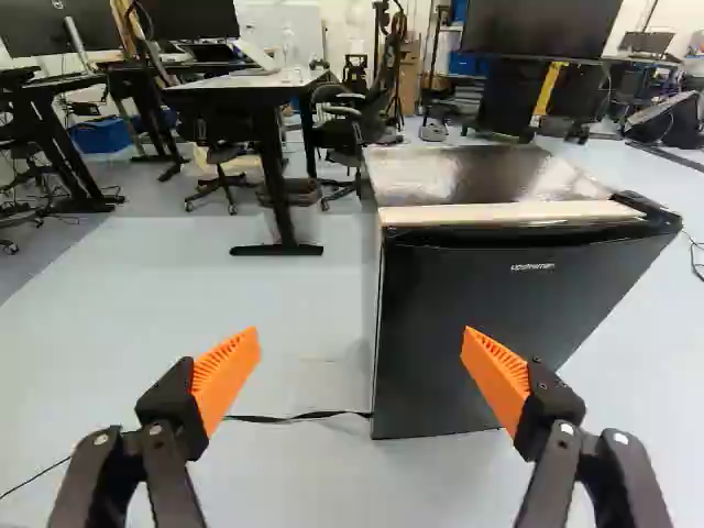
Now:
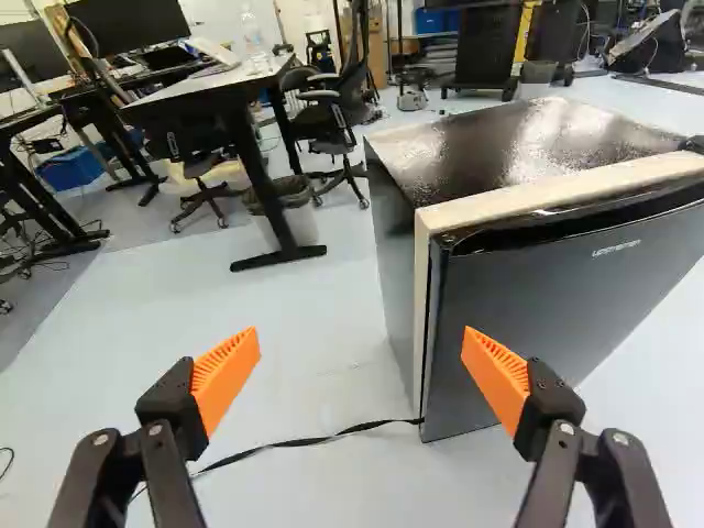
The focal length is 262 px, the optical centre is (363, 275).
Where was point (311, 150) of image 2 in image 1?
[328, 158]
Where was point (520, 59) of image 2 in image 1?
[541, 112]
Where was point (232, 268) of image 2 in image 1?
[232, 253]
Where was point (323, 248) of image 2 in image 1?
[320, 248]
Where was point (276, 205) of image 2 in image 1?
[284, 201]
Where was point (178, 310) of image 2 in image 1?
[173, 281]
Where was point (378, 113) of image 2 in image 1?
[400, 138]
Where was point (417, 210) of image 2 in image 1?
[379, 209]
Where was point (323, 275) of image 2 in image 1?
[316, 273]
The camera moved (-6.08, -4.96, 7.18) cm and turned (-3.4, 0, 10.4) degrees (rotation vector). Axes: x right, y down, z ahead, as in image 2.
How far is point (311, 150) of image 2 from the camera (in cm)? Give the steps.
Match in image 1: (328, 158)
Lens distortion: small
With the camera's turn undone = (328, 158) rotated by (3.4, 0, -10.4) degrees = (304, 147)
Disparity in x = 304 − 311 = -7 px, too small to triangulate
Depth ≈ 163.2 cm
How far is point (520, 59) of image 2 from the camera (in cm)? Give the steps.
Match in image 1: (541, 112)
Lens distortion: small
With the camera's turn undone = (541, 112) rotated by (3.4, 0, -10.4) degrees = (514, 58)
Disparity in x = 514 − 520 = -6 px, too small to triangulate
Depth ≈ 327.6 cm
